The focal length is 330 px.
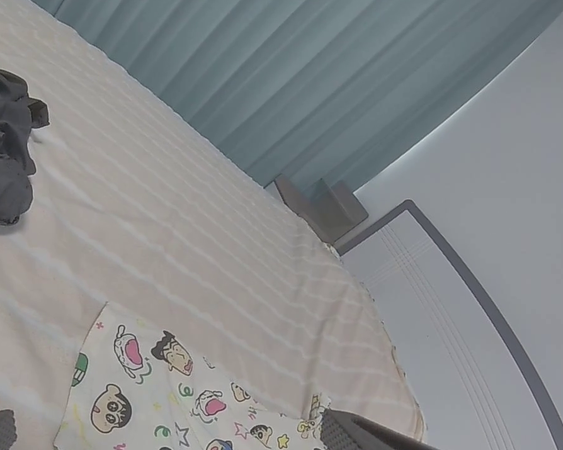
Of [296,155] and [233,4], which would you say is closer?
[233,4]

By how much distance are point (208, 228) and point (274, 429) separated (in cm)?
42.0

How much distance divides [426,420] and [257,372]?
75.4cm

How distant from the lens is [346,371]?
2.420 ft

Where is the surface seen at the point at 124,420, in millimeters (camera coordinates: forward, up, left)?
(250, -188, 138)

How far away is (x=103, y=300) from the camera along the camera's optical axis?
1.063ft

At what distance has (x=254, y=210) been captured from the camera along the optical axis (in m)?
1.05

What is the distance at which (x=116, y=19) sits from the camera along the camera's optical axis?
1096 millimetres

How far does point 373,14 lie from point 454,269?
1100 millimetres

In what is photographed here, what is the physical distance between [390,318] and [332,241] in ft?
1.76

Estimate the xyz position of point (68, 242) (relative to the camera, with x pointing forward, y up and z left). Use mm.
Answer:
(330, -18, 249)

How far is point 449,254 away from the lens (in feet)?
4.21

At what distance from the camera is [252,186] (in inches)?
48.94

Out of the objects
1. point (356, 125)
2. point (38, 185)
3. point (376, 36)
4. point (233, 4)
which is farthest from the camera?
point (356, 125)

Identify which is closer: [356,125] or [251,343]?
[251,343]

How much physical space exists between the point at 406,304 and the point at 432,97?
1.09 metres

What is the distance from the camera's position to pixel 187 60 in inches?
50.80

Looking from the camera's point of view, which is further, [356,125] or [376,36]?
[356,125]

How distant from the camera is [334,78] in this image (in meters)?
1.51

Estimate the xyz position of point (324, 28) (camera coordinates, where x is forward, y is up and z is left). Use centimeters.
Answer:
(135.7, 84.4, -22.8)

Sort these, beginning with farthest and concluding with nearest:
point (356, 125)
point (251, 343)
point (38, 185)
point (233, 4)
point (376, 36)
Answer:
point (356, 125)
point (376, 36)
point (233, 4)
point (251, 343)
point (38, 185)

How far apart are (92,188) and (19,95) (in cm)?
17.5

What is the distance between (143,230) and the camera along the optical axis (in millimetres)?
482
